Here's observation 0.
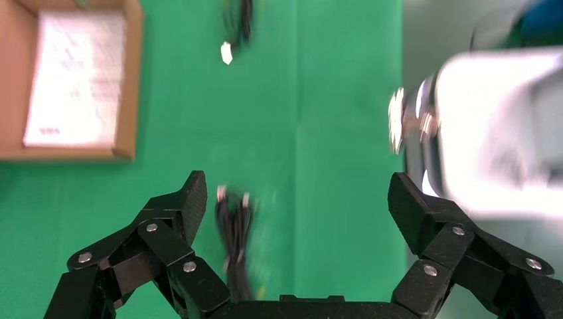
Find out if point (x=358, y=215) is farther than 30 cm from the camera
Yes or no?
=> Yes.
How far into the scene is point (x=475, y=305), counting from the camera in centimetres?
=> 37.1
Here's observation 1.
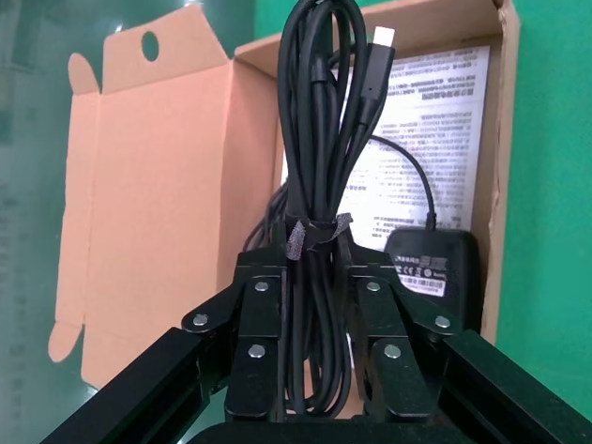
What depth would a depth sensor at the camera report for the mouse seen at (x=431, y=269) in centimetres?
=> 21.3
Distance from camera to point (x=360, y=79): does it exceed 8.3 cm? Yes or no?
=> Yes.
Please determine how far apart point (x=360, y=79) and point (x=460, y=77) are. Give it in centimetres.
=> 11.2
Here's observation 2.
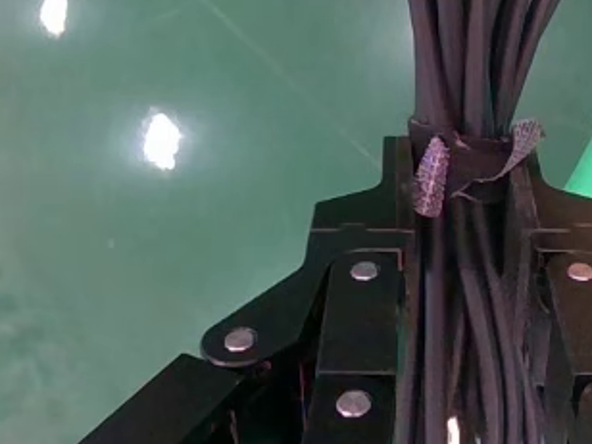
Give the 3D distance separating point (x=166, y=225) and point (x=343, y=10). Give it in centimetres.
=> 28.2
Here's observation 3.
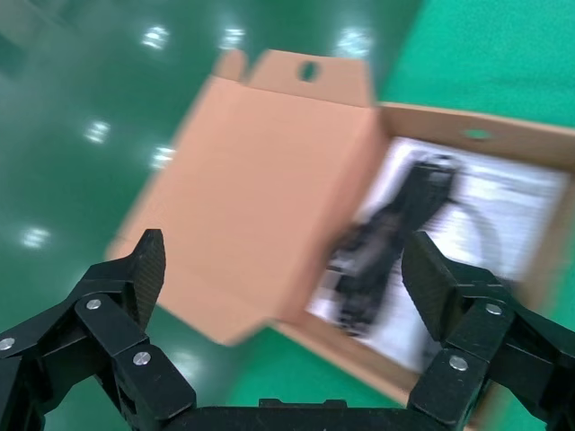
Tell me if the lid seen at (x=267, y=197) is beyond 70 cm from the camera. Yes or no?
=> No.
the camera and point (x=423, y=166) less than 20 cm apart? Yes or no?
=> No.
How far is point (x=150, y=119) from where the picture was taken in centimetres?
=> 57.7
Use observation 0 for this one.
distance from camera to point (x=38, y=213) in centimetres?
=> 39.8
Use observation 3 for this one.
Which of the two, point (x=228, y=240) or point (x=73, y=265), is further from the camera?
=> point (x=73, y=265)
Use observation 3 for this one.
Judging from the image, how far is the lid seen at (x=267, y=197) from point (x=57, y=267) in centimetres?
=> 37.8
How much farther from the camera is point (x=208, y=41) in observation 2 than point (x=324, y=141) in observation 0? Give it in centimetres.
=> 23.8
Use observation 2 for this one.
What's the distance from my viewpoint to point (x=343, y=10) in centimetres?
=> 51.9
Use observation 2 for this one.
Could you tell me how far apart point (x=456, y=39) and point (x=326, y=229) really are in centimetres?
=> 4.0
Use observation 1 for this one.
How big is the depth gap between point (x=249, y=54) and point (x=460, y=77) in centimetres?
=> 3.8
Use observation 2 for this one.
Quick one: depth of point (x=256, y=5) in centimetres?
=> 58.5
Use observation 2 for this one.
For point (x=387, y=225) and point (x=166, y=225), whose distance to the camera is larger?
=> point (x=166, y=225)
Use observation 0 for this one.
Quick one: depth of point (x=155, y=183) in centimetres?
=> 39.8
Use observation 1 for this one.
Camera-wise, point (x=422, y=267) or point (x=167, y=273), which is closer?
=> point (x=422, y=267)
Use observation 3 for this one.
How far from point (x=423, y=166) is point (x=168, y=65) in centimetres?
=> 43.3
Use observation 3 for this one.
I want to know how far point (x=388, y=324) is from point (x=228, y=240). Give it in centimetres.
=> 16.6
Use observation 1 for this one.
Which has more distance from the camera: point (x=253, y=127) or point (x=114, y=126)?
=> point (x=114, y=126)
